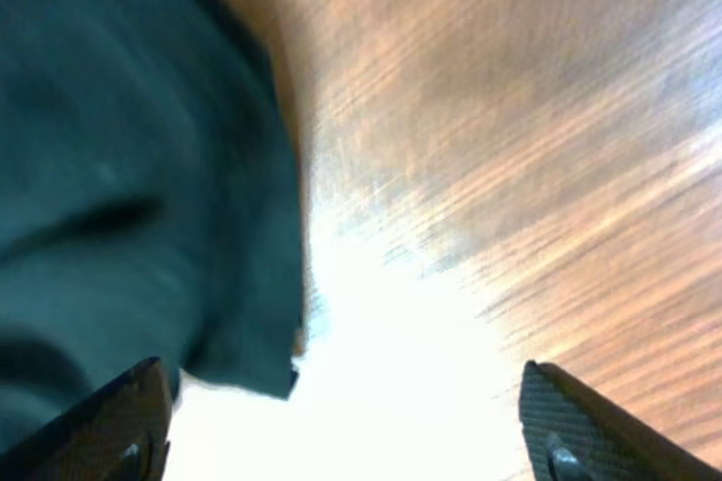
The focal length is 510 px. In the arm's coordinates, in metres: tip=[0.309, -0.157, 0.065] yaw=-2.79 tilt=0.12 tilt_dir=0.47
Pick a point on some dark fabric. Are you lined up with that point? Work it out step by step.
Dark fabric: at (82, 233)
Where the gripper would land: (384, 207)
Offset right in the picture ≈ -0.107 m
Offset up in the picture ≈ -0.016 m
Picture right, in the arm's axes = (cos(yaw), sin(yaw)) = (cos(-2.79), sin(-2.79)) = (-0.939, -0.344)
Picture up, in the arm's axes = (-sin(yaw), cos(yaw)) = (0.344, -0.939)
Move = offset right × picture right + offset up × picture up = -0.107 × (-0.939, -0.344) + (-0.016) × (0.344, -0.939) = (0.095, 0.052) m
Goal = tip + move = (0.309, -0.157) + (0.095, 0.052) = (0.404, -0.105) m
Distance to move = √(0.095² + 0.052²) = 0.108 m
Lined up (within 0.02 m)? 0.108 ≥ 0.02, so no
